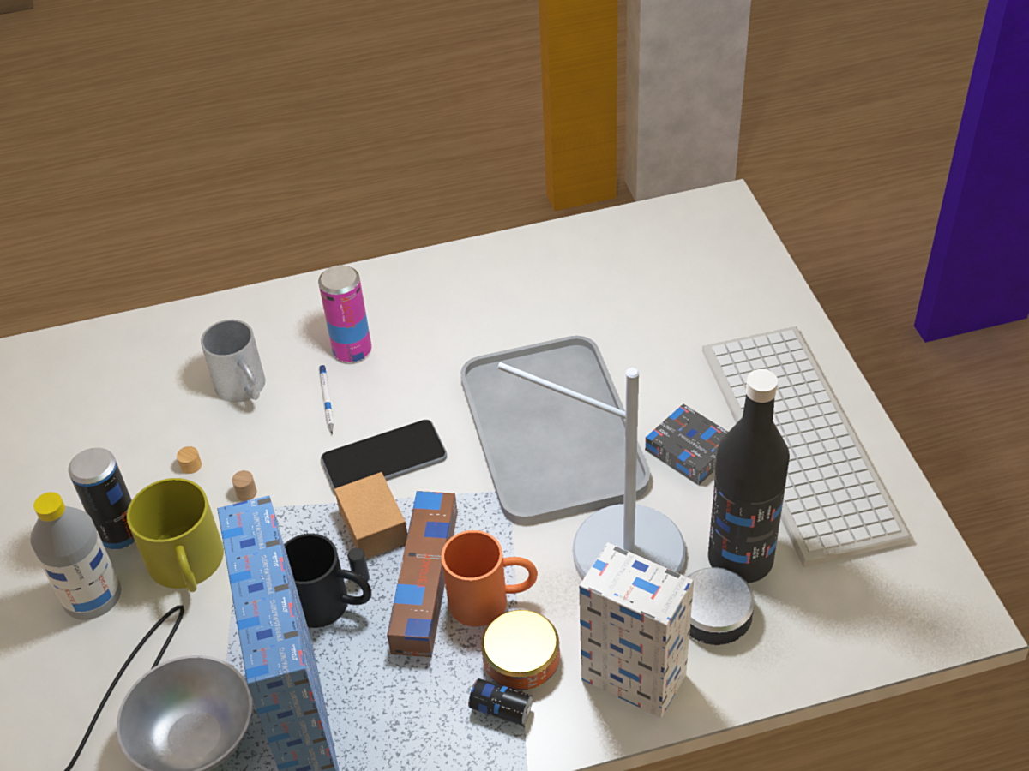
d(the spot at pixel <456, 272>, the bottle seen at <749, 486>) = 0.66m.
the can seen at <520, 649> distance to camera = 1.51m.
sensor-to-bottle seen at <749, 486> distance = 1.46m.
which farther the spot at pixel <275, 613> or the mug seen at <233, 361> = The mug seen at <233, 361>.
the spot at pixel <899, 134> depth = 3.16m.
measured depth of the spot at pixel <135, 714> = 1.48m.
